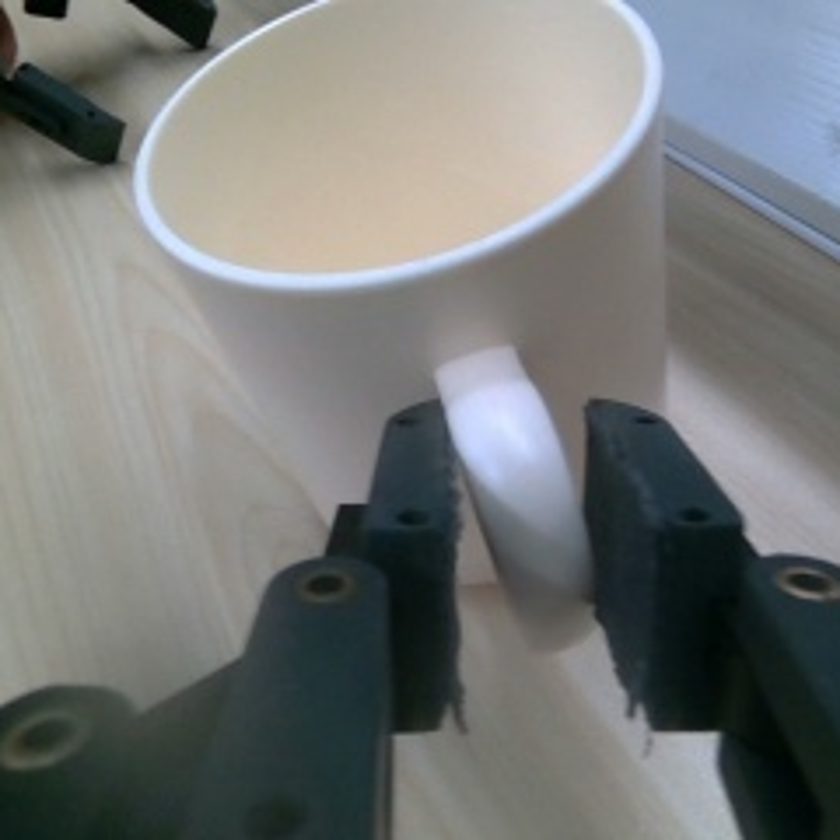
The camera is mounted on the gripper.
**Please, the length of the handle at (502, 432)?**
I'd put the handle at (502, 432) at 3.8 cm.

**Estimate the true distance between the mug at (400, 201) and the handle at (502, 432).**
approx 11.3 cm

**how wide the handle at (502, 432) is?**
The handle at (502, 432): about 1.1 cm.

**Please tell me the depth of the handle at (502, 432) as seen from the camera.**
Roughly 8.9 cm from the viewpoint.

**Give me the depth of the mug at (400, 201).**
Somewhere near 18.6 cm.

